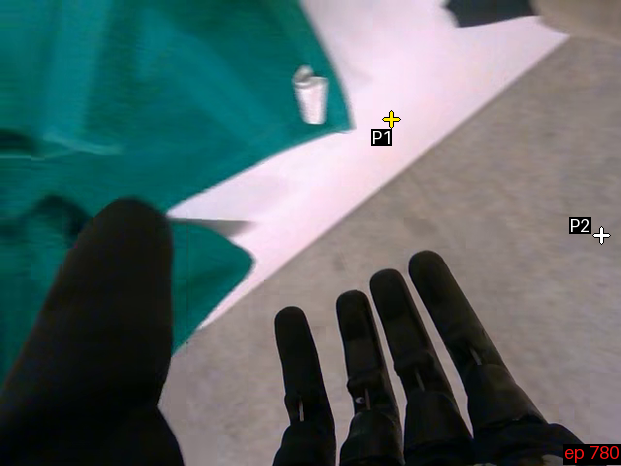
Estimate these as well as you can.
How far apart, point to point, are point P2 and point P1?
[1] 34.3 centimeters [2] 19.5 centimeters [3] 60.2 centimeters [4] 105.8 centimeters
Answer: 1
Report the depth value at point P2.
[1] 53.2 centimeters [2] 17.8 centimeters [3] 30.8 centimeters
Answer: 1
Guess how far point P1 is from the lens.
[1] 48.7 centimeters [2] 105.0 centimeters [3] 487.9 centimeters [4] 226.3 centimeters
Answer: 1
